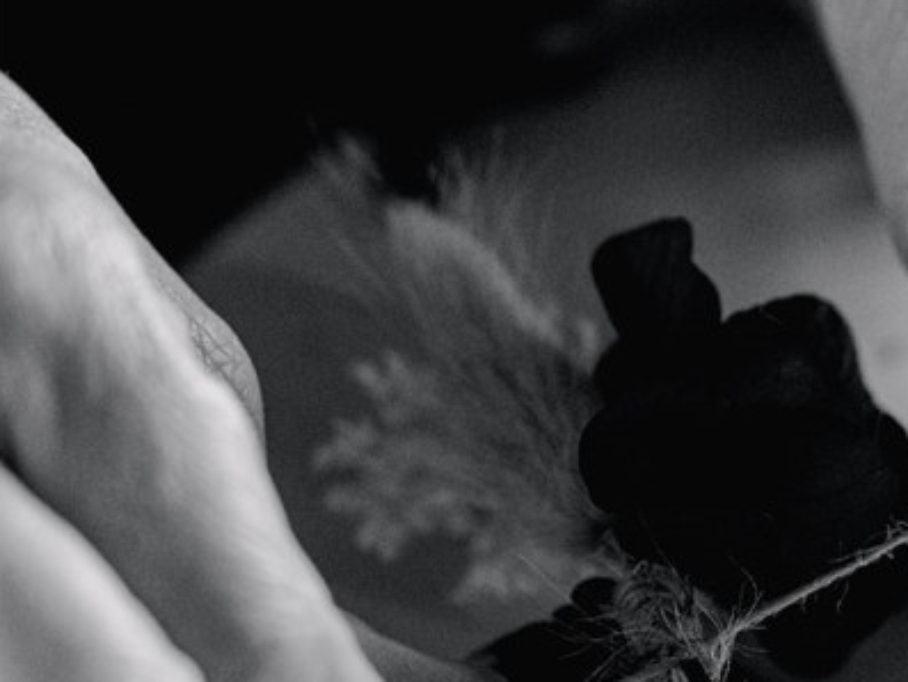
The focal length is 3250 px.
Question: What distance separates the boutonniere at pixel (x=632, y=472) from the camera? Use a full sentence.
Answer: The estimated depth of the boutonniere at pixel (x=632, y=472) from the camera is 287mm.

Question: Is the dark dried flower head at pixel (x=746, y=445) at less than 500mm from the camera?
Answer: yes

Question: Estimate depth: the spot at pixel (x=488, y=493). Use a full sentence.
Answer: Seen from the camera, the spot at pixel (x=488, y=493) lies at a depth of 307mm.

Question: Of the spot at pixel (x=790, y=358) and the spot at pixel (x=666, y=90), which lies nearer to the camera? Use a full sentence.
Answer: Of the two, the spot at pixel (x=790, y=358) and the spot at pixel (x=666, y=90), the one nearest the camera is the spot at pixel (x=790, y=358).

